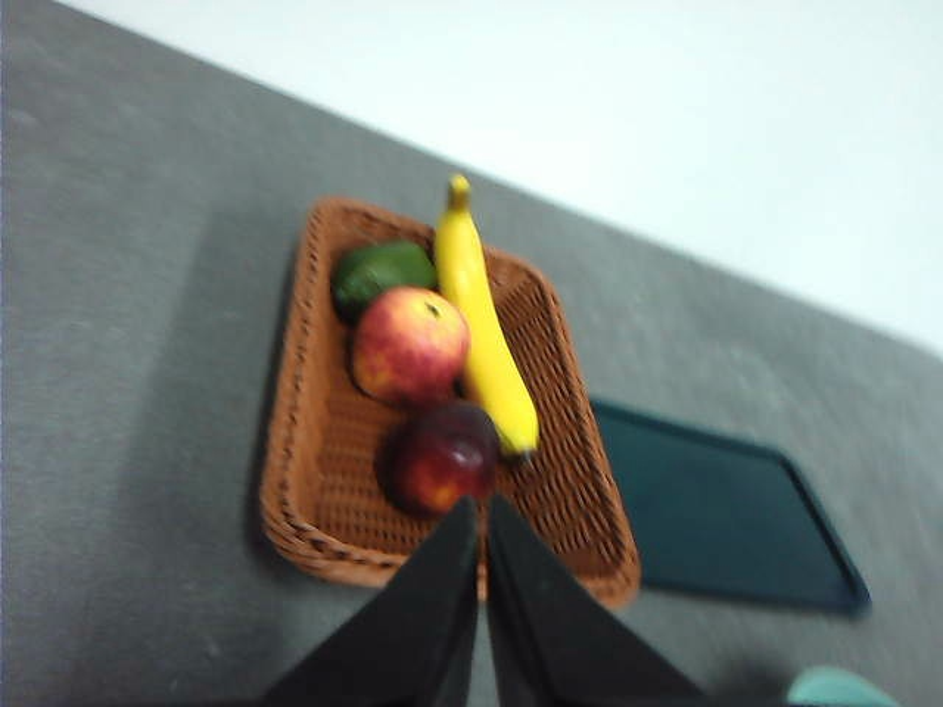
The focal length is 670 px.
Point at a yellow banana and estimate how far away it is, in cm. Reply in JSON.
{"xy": [492, 382], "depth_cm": 42.5}
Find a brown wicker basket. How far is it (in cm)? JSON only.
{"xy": [329, 516], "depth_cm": 34.9}
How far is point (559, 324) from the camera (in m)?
0.485
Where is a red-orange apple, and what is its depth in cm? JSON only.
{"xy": [410, 338], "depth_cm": 38.4}
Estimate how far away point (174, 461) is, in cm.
34.2
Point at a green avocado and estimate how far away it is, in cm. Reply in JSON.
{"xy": [369, 271], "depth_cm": 43.3}
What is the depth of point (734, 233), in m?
0.885
